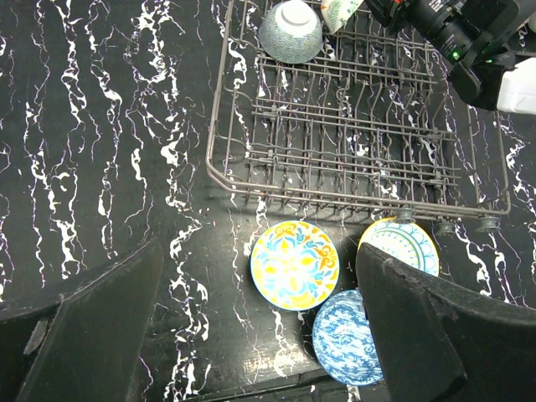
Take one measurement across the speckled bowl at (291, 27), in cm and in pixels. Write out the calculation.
Real size ≈ 10.8 cm
Edge pixels: (259, 31), (322, 31)
Size in the image = 322 − 259 = 63 px
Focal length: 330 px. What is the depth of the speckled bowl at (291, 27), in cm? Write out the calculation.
Depth = focal length × real size ÷ size in the image = 330 × 10.8 ÷ 63 = 56.6 cm
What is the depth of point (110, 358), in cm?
9.5
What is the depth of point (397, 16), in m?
0.482
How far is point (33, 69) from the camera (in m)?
0.525
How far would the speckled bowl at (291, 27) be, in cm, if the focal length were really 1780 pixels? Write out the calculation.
Depth = focal length × real size ÷ size in the image = 1780 × 10.8 ÷ 63 = 305.1 cm
